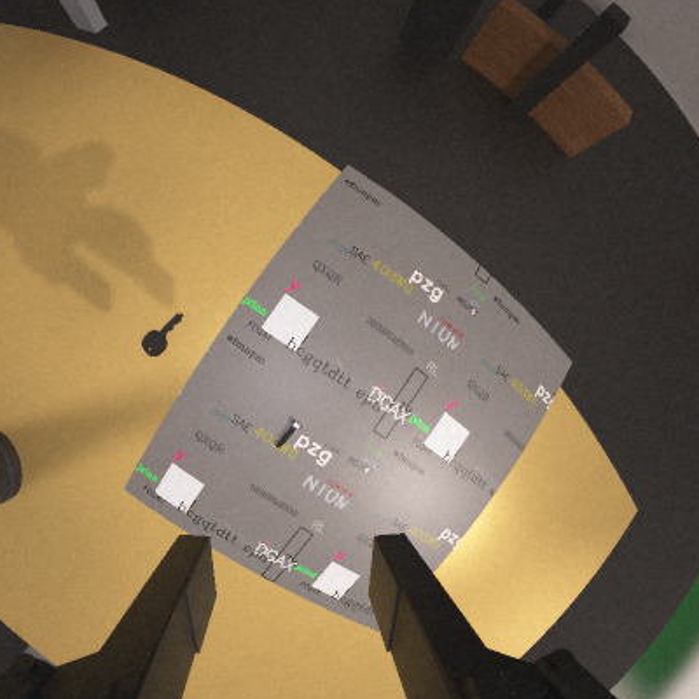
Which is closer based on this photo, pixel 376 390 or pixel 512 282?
pixel 376 390

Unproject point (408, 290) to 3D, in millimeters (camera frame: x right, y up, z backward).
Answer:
(58, 58, -351)

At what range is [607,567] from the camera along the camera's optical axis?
160.4cm

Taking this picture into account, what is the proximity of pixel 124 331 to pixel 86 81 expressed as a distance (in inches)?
14.16

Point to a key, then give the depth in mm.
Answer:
[159,338], 302 mm

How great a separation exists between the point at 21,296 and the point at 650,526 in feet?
10.267

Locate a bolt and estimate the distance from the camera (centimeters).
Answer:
(290, 430), 32.0 centimeters

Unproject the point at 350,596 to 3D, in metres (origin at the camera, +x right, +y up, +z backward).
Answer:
(0.009, -0.272, -0.334)

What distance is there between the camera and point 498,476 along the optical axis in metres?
0.369

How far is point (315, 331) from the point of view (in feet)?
1.092

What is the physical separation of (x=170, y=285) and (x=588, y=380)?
1.831 metres

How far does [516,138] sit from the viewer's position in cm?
148.9

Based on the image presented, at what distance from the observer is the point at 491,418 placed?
0.367 meters

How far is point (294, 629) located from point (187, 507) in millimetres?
197

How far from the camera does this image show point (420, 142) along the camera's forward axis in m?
1.383

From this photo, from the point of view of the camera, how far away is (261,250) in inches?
12.83

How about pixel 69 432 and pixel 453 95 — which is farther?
pixel 453 95

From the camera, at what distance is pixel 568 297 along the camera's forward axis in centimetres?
150.8
